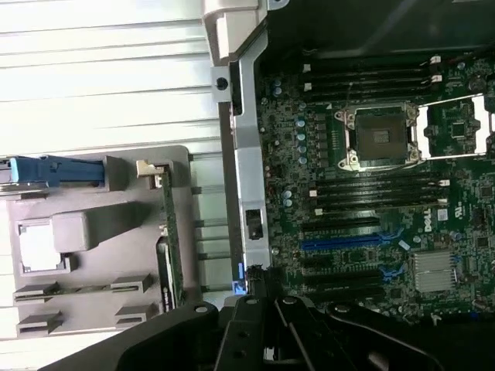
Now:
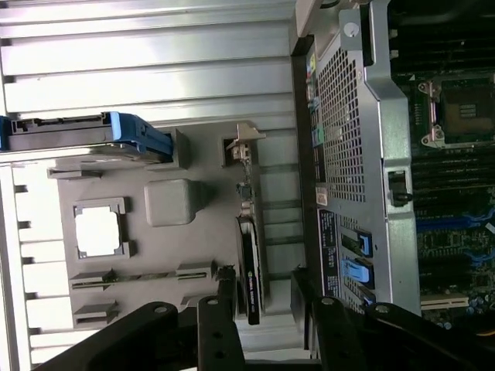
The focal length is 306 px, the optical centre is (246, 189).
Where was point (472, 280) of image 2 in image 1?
[386, 293]
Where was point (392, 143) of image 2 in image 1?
[248, 185]
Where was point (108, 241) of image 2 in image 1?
[50, 257]
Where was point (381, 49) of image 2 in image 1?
[249, 100]
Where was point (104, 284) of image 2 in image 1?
[45, 296]
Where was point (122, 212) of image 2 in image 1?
hidden
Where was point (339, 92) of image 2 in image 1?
hidden
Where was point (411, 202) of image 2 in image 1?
[266, 236]
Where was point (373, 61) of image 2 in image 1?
[242, 111]
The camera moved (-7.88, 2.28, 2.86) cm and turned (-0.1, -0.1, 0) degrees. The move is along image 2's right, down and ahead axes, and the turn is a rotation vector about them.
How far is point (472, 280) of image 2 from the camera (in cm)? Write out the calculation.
Match in image 1: (386, 293)
Lens distortion: small
With the camera's turn undone = (386, 293) rotated by (0.1, 0.1, 0) degrees = (387, 292)
Parallax in x = 387 - 472 = -85 px
Pixels from centre = 387 - 246 = 141 px
Depth = (focal length * move right - pixels from centre * move ahead) / parallax = (306 * (-7.88) - 141 * 2.86) / (-85) = (-2411.28 - 403.26) / (-85) = -2814.54 / (-85) = 33.1 cm
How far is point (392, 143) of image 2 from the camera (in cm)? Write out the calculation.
Match in image 1: (248, 185)
Lens distortion: small
With the camera's turn undone = (248, 185) rotated by (0.1, 0.1, 0) degrees = (249, 184)
Parallax in x = 249 - 392 = -143 px
Pixels from centre = 249 - 246 = 3 px
Depth = (focal length * move right - pixels from centre * move ahead) / parallax = (306 * (-7.88) - 3 * 2.86) / (-143) = (-2411.28 - 8.58) / (-143) = -2419.86 / (-143) = 16.9 cm
